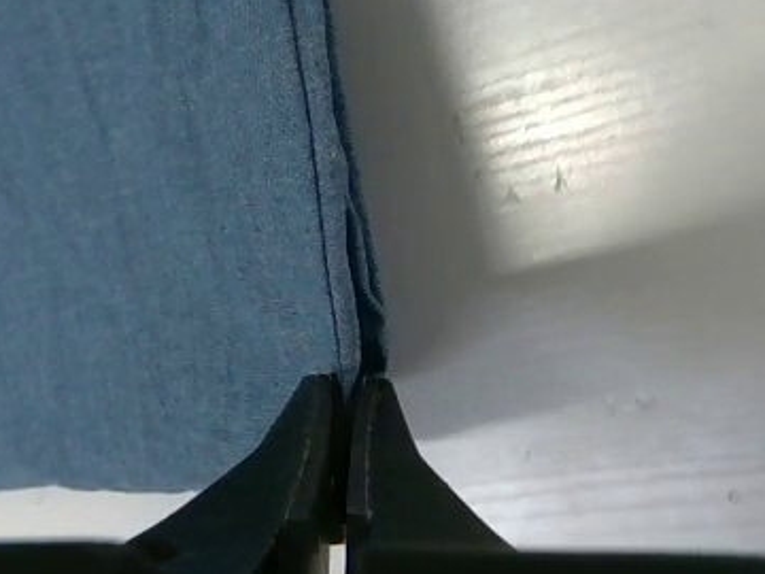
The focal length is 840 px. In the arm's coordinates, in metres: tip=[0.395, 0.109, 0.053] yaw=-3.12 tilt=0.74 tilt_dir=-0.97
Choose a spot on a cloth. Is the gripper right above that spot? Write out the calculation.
Cloth: at (26, 228)
Spot straight below the gripper: (429, 341)
Gap right in the image ≈ -0.106 m
Gap up in the image ≈ 0.017 m
Image right, in the arm's axes = (cos(yaw), sin(yaw)) = (cos(-3.12), sin(-3.12)) = (-1.000, -0.022)
Image up, in the arm's axes = (-sin(yaw), cos(yaw)) = (0.022, -1.000)
Move = gap right * image right + gap up * image up = -0.106 * (-1.000, -0.022) + 0.017 * (0.022, -1.000) = (0.106, -0.015) m
New position = tip + move = (0.395, 0.109) + (0.106, -0.015) = (0.501, 0.094) m
Distance to move = sqrt(0.106^2 + (-0.015)^2) = 0.107 m
Lined up (within 0.02 m)? 0.107 >= 0.02, so no
